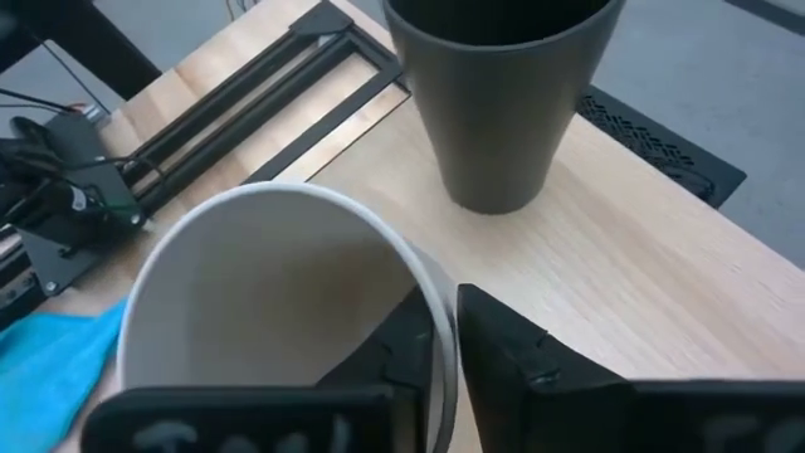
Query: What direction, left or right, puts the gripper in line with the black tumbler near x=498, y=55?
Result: right
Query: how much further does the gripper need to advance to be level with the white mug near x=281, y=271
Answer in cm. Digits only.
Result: 3.7
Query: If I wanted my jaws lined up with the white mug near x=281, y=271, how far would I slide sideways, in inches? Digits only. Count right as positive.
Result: -2.2
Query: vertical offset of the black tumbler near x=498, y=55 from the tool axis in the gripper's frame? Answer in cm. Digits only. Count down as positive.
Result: -6.1
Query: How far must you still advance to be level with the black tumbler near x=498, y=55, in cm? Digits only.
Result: 2.5
